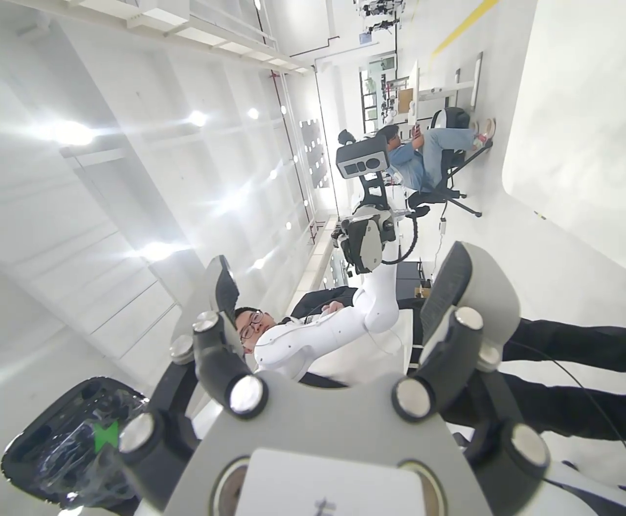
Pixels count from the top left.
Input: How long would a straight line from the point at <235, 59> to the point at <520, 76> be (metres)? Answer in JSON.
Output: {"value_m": 5.25}
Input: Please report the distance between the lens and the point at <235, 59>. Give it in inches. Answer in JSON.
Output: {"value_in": 181}
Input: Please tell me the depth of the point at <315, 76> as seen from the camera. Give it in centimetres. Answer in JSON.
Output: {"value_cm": 589}
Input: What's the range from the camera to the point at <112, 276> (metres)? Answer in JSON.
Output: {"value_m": 3.09}
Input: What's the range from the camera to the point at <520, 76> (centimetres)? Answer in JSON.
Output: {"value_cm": 155}
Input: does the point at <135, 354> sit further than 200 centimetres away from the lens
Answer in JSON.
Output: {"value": true}
